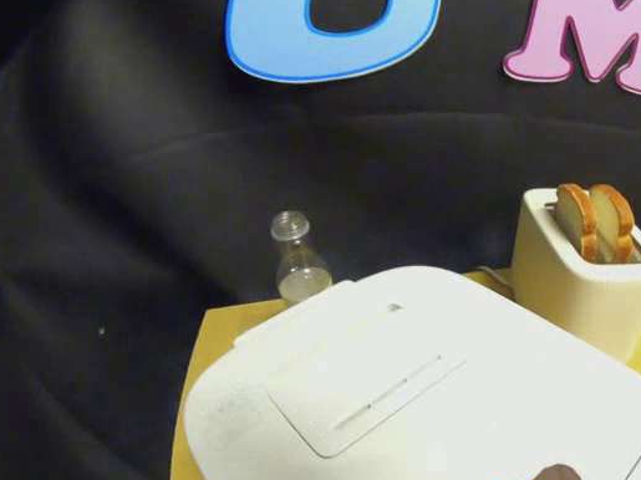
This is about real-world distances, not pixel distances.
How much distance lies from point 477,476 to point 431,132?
19.44 inches

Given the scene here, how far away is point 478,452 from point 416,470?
30mm

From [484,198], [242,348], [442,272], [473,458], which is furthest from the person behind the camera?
[484,198]

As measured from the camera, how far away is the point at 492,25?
0.446 m

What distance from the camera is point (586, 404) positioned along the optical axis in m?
0.146

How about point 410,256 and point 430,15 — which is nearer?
point 430,15

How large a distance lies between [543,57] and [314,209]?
0.410 m

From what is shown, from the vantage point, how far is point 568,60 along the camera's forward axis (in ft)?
1.514

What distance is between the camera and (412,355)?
210 millimetres

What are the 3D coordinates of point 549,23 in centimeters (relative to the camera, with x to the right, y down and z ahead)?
(26.6, -37.7, 43.4)

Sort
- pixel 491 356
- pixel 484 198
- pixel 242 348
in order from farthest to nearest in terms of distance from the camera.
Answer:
pixel 484 198, pixel 242 348, pixel 491 356

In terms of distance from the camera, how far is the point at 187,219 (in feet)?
1.891

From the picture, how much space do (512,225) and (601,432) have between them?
20.72 inches

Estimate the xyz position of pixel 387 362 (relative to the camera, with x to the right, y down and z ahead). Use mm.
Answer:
(35, 76, 209)

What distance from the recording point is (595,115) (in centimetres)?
50.1

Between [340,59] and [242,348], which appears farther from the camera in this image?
[340,59]

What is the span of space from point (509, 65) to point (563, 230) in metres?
0.296

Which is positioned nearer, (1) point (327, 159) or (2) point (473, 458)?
(2) point (473, 458)

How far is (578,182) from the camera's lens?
1.844 ft

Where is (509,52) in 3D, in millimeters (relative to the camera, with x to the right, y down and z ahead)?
(221, -312, 464)

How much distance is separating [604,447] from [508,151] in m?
0.516

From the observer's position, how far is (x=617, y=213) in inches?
12.31

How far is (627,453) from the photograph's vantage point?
11.3 cm
